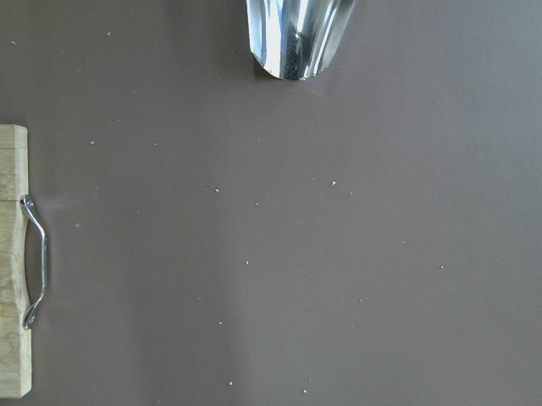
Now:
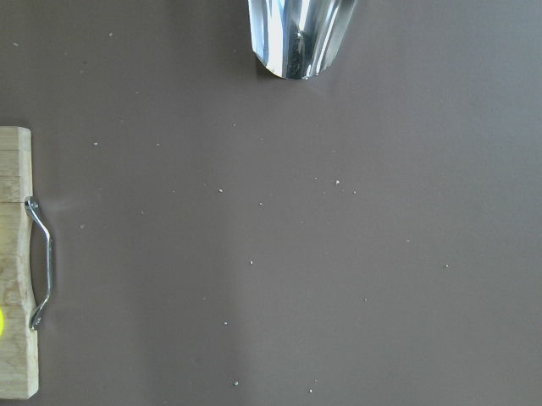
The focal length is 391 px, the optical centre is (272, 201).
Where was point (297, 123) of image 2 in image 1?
[294, 124]
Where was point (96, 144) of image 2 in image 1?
[92, 143]
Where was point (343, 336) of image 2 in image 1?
[338, 337]
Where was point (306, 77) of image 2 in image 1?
[303, 78]
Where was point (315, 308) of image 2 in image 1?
[310, 308]
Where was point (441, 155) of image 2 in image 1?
[437, 157]
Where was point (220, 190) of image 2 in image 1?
[216, 190]
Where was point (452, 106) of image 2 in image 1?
[448, 108]
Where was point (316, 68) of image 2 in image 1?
[313, 70]
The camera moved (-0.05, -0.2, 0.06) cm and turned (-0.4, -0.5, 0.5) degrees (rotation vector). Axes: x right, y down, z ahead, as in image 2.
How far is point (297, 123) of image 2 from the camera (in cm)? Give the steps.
Same point in image 1: (294, 124)
Lens distortion: small
With the camera's turn undone = (294, 124) rotated by (0.4, 0.5, -0.5) degrees = (297, 121)
Parallax in y = 121 - 123 = -2 px, too small to triangulate
Depth by eye ~ 34.1 cm
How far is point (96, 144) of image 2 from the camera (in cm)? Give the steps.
Same point in image 1: (92, 143)
Lens distortion: small
With the camera's turn undone = (92, 143) rotated by (0.4, 0.5, -0.5) degrees = (95, 142)
Parallax in y = 142 - 144 = -2 px, too small to triangulate
Depth by eye ~ 34.7 cm
